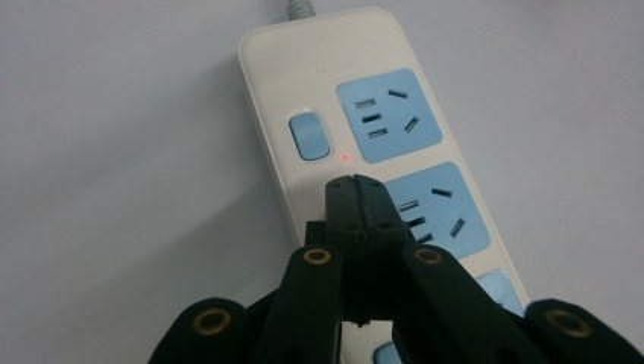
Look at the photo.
how long the blue rocker switch seen at [308, 135] is? about 0.7in
Any idea how wide the blue rocker switch seen at [308, 135] is? about 0.5in
From where this photo was taken, how far away is the power strip seen at [320, 69]? about 5.0in
